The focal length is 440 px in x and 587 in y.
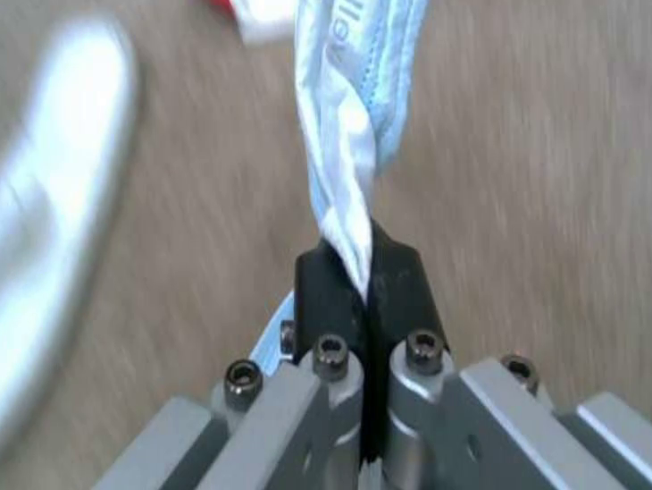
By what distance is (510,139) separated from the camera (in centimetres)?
27.0

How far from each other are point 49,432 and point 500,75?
1.023 ft

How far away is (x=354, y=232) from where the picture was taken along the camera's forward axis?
11.6cm

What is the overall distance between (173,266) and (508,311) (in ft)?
0.62

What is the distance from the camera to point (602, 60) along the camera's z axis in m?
0.28

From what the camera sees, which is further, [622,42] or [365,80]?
[622,42]

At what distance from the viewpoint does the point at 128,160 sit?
28.6cm

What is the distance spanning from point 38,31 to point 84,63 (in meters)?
0.09

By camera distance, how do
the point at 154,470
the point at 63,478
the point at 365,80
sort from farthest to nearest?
the point at 63,478
the point at 365,80
the point at 154,470

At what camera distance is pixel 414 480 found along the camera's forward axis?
0.10m

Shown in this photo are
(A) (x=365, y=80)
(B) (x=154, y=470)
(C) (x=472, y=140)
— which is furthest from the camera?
(C) (x=472, y=140)

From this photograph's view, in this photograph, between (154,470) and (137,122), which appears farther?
(137,122)

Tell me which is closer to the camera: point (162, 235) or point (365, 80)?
point (365, 80)

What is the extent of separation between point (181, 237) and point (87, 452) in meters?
0.10

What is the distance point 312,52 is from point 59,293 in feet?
0.69

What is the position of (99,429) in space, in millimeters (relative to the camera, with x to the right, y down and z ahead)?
(-121, 74, 227)

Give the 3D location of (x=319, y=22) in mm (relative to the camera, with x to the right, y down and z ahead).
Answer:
(-2, -45, 118)

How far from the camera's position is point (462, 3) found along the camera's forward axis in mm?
312

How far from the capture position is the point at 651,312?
22.7 cm

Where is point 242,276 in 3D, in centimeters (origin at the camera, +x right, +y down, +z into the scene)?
(-4.9, 1.4, 25.2)

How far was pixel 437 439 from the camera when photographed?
91mm

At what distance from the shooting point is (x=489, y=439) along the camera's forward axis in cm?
7.5

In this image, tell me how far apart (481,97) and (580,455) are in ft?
0.80
